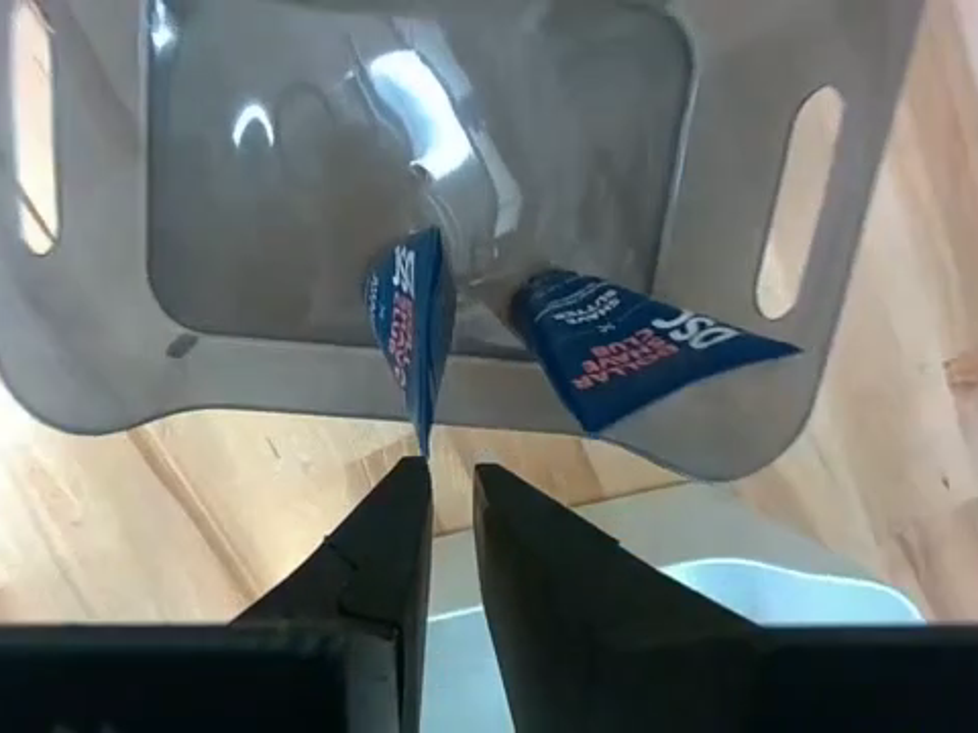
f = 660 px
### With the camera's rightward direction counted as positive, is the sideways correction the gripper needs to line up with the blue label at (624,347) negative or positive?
positive

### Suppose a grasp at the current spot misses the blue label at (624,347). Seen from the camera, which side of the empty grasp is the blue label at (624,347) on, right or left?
right

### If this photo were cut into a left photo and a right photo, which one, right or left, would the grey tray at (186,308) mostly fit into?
left

